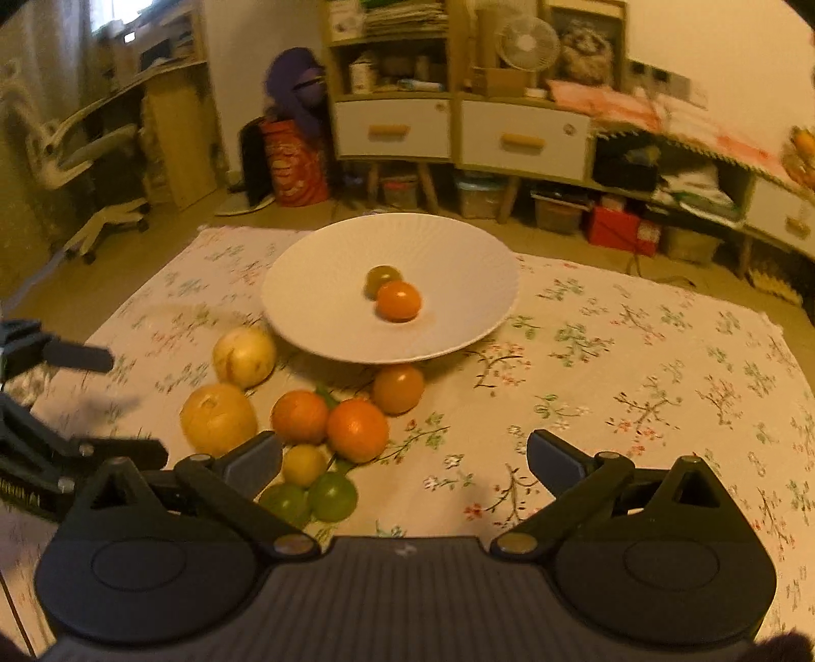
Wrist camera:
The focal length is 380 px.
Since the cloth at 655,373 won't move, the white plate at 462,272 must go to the right in the image to meet it.
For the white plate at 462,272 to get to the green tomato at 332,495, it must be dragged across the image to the left.
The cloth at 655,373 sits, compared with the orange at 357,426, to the right in the photo.
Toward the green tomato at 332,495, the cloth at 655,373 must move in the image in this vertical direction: down.
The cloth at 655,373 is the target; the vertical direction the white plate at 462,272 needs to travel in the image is down.
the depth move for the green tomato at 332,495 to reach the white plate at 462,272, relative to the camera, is farther
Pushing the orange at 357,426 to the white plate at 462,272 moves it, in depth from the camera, farther
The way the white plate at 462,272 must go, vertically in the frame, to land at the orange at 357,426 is down.
